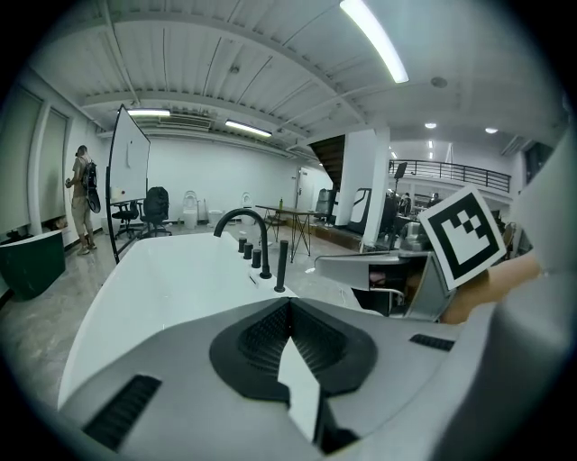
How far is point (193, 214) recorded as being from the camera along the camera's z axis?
10.565 feet

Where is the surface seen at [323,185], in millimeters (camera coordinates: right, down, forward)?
(1559, -1934, 5575)

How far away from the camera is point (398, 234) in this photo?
1.988m

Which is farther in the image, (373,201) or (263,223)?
(373,201)

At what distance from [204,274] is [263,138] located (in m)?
4.858

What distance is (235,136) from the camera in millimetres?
3727

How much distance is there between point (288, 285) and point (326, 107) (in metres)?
3.406

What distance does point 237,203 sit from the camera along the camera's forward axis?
448.3 cm

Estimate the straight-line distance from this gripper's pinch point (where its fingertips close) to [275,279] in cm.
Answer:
50.7

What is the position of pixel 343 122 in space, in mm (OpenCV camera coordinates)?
(1374, -2606, 2633)

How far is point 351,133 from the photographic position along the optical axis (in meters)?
2.719

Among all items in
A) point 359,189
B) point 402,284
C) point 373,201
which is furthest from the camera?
point 359,189

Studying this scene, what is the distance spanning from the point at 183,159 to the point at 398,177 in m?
5.641

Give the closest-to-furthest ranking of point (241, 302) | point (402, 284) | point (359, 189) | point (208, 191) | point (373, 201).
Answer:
1. point (402, 284)
2. point (241, 302)
3. point (373, 201)
4. point (359, 189)
5. point (208, 191)

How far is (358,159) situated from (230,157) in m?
3.786

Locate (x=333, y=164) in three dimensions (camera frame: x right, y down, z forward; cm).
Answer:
(155.9, -222.0, 420.4)

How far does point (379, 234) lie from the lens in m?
2.731

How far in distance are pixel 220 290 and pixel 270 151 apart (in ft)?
16.978

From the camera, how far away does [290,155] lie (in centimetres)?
473.2

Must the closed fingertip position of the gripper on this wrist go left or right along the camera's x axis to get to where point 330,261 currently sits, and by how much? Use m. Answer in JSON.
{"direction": "right", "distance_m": 0.041}

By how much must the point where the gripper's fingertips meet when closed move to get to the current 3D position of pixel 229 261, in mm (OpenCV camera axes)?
(-338, 129, 633)

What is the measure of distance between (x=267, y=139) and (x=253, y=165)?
1020 millimetres

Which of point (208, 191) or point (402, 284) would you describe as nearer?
point (402, 284)

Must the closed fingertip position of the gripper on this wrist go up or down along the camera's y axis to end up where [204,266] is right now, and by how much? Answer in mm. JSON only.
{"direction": "down", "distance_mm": 148}

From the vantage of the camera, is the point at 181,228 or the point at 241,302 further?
the point at 181,228

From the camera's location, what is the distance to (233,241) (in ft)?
3.305

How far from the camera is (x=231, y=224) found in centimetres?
410.8
